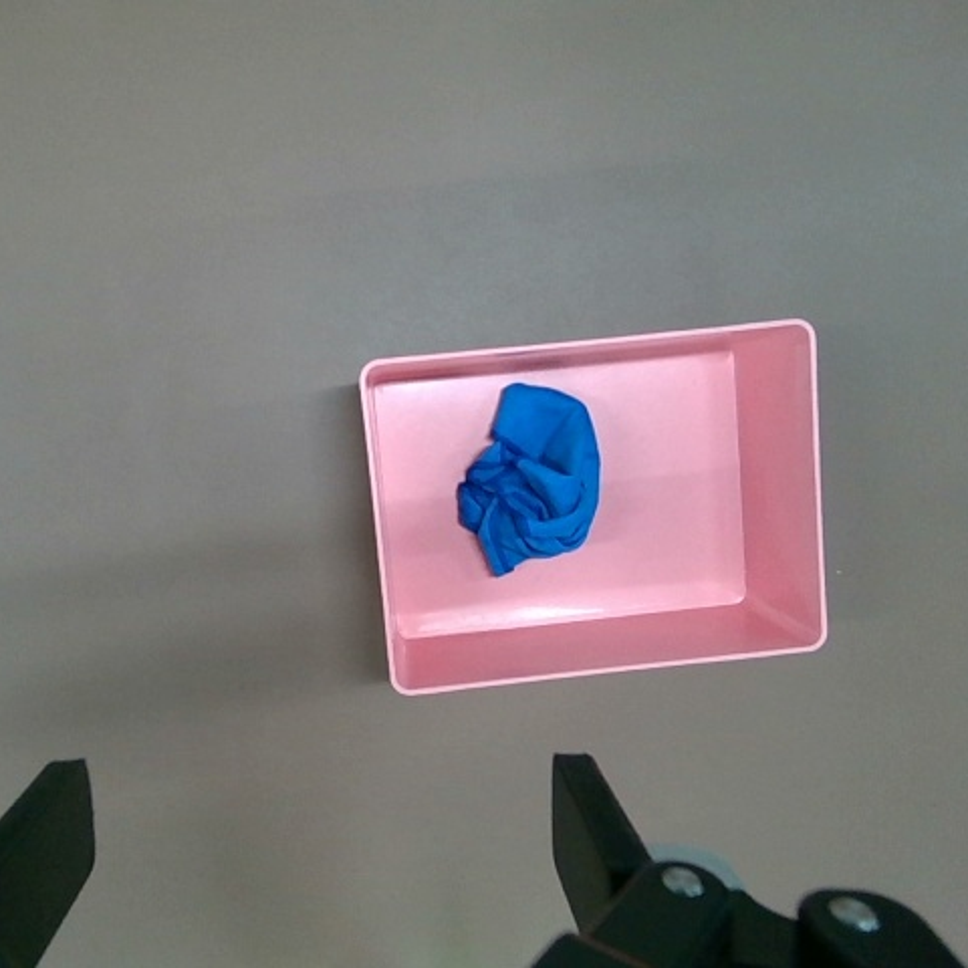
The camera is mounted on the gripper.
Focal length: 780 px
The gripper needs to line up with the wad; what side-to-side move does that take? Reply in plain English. The sideways correction needed to align the end effector with the wad is 137mm to the right.
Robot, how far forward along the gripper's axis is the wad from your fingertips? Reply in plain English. The axial distance from the jaws to the wad is 426mm.
